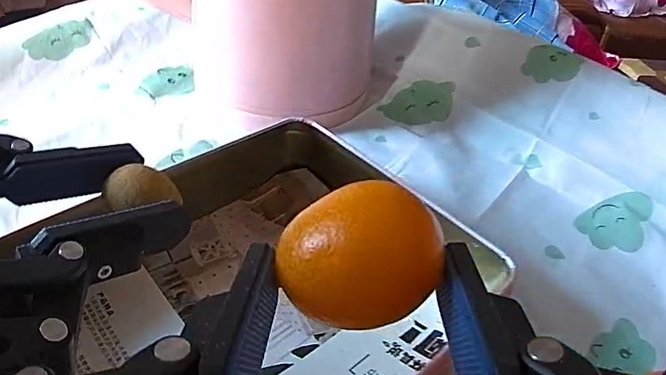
(1) Do you know how wide the smooth orange is? Don't use digits.
Solution: four centimetres
(2) Q: distance between the smooth orange at (361, 255) and the metal tray at (495, 259)? Don't use digits.
Solution: twelve centimetres
(3) Estimate how far from the lens the metal tray is. Don't use digits.
Solution: twenty centimetres
